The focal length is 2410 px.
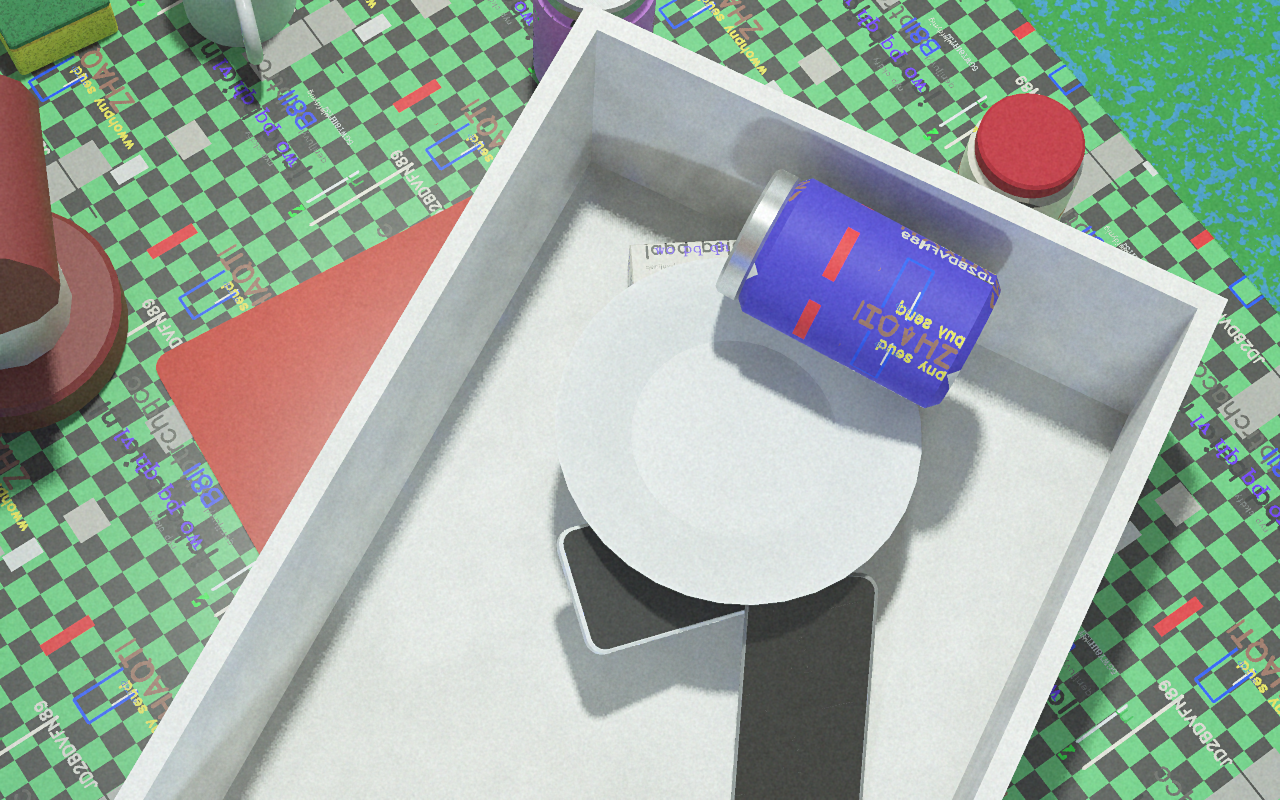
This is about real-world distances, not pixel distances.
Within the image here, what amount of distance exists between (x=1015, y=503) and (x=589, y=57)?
374 millimetres

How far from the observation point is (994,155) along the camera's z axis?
1.390 m

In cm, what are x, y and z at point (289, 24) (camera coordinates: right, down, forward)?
(-22.8, -24.5, 156.8)

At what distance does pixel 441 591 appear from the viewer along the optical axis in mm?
1429

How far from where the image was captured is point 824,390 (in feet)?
4.636

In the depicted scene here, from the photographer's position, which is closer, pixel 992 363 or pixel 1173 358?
pixel 1173 358

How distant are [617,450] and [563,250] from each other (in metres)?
0.182

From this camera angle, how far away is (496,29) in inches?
61.91

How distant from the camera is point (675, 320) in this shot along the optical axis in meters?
1.413

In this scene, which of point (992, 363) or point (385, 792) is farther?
point (992, 363)

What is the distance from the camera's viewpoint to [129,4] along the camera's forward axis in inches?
61.74

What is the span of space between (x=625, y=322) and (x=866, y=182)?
16.1 centimetres

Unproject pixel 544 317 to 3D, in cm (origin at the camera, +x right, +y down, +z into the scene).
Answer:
(-5.9, -5.1, 149.6)

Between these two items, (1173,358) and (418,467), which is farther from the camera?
(418,467)

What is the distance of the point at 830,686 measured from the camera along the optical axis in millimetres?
1373

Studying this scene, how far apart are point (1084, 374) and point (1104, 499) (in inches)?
5.84

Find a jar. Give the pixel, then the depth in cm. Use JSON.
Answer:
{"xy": [859, 287], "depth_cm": 132.8}

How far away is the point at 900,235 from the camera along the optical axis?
1345 mm
